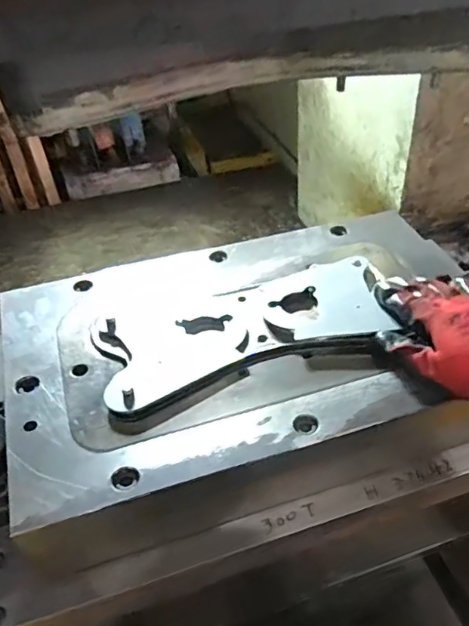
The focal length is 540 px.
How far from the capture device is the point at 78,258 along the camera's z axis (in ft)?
5.477

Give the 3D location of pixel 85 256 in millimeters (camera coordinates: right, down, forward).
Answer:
(-429, -146, 1681)

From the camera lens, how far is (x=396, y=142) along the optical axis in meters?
1.097

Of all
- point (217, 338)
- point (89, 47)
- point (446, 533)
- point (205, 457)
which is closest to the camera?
point (89, 47)

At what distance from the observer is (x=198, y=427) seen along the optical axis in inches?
17.59

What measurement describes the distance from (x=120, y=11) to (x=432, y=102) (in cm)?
86.5

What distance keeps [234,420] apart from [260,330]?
0.365 ft

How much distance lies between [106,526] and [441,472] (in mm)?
312

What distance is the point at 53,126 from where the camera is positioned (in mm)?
327

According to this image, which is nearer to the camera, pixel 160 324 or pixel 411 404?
pixel 411 404

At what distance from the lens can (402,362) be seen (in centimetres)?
47.4

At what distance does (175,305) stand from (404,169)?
698 mm

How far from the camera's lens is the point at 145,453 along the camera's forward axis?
431mm

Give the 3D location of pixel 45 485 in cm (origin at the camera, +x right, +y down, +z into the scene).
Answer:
(-14.4, 13.6, 41.2)

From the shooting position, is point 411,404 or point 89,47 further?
point 411,404

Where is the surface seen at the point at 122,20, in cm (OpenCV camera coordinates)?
(-5.0, -13.2, 28.3)

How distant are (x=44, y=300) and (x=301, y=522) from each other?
1.175 feet

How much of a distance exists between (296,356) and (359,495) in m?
0.142

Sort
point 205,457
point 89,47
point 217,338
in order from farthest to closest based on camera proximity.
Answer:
1. point 217,338
2. point 205,457
3. point 89,47

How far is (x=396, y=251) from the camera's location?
627 millimetres

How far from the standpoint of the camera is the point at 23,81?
30.6cm

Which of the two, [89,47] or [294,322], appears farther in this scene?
[294,322]

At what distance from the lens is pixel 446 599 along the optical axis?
55.2 centimetres
